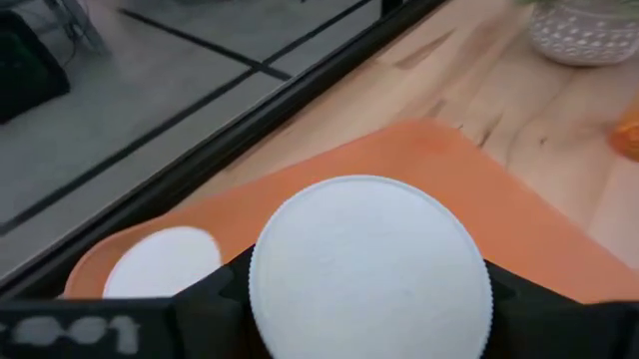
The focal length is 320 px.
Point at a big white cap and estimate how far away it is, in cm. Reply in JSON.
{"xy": [368, 268], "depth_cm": 6.0}
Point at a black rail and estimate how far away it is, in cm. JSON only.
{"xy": [250, 126], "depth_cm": 27.0}
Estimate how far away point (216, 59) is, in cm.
227.8
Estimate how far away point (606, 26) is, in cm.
25.5
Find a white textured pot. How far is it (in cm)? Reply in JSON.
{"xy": [588, 29], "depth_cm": 26.3}
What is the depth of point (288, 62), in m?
2.134
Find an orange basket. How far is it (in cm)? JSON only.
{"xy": [439, 171], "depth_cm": 15.9}
